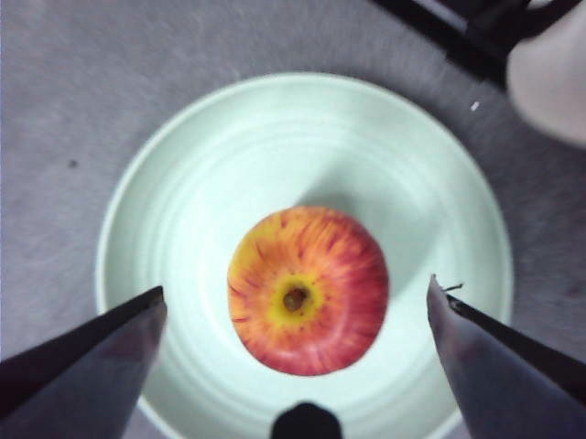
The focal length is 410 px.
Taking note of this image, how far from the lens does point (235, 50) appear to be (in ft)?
0.752

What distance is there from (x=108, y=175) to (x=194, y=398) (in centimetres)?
13.1

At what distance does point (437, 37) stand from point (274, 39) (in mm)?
86

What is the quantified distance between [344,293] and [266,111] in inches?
4.19

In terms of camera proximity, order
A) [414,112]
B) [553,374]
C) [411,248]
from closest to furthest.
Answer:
[553,374], [414,112], [411,248]

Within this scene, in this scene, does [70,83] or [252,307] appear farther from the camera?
[70,83]

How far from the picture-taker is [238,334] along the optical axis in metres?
0.167

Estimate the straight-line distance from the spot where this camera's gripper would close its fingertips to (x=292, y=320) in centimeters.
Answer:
2.8

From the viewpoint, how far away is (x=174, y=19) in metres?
0.231

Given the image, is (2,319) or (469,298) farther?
(2,319)

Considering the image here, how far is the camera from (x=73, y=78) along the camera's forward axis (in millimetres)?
235

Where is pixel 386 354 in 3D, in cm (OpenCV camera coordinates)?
(4.6, 7.3, 22.1)

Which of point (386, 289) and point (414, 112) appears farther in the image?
point (414, 112)

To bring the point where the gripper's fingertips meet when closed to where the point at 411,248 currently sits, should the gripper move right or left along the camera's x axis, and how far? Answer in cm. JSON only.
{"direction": "right", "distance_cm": 5.9}

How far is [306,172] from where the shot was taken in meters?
0.224

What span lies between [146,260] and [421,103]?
6.65 inches

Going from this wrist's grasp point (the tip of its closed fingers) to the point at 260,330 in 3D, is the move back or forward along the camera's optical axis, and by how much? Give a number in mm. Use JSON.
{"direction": "forward", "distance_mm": 27}

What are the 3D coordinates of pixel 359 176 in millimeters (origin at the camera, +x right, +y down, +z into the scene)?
(32, -23, 222)

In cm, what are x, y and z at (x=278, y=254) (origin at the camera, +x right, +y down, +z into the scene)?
(-0.8, 1.4, 15.7)

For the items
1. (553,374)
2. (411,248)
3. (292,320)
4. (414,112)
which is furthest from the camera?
(411,248)

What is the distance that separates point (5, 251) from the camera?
0.780 ft

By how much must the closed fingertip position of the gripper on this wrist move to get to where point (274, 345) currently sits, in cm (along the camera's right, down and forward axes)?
(-1.0, 2.4, 2.7)

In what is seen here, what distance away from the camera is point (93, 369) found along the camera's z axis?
3.55 inches

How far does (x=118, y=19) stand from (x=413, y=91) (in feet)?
0.554

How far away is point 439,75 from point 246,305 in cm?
15.8

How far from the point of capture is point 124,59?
233 millimetres

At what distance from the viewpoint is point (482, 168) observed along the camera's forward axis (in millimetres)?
221
